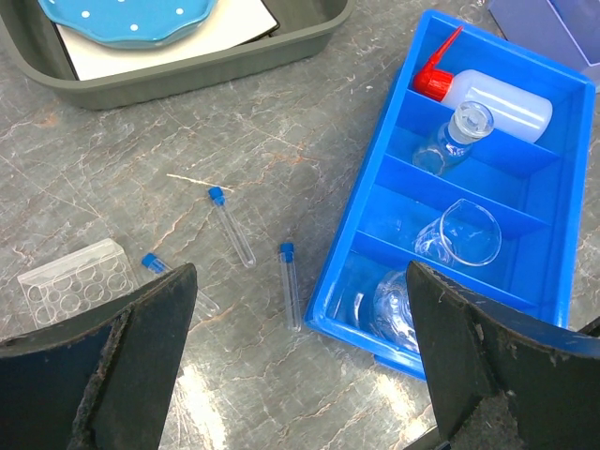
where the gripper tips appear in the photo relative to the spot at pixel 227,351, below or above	above
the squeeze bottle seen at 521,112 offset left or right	23.6 cm to the right
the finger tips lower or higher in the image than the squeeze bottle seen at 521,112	lower
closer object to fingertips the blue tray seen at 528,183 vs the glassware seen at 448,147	the glassware
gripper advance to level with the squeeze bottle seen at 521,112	26.3 cm
